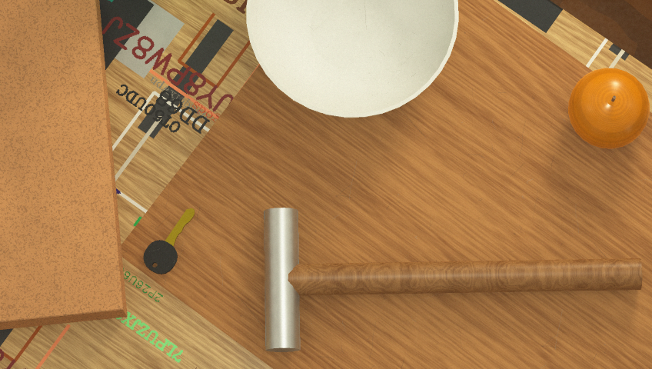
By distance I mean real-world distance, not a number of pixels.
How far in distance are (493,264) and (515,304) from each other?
0.134 ft

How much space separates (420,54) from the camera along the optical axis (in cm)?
201.3

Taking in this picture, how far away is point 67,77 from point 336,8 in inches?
8.81

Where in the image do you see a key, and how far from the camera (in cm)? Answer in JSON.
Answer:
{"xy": [166, 247], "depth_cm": 199.8}

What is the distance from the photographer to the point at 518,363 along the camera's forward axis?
6.508ft

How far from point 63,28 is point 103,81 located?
52 mm

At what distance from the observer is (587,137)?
6.498 ft

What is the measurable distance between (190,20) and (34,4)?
127 millimetres

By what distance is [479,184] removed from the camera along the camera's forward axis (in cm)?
201.0

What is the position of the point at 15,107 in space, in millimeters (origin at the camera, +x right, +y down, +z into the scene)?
(-242, -60, 1978)

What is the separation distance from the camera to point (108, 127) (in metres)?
1.997

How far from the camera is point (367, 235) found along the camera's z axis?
200.3 centimetres

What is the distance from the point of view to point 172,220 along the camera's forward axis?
78.95 inches

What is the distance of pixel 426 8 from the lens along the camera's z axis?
79.48 inches

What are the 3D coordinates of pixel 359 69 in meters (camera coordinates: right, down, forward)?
(0.027, -0.092, 2.023)
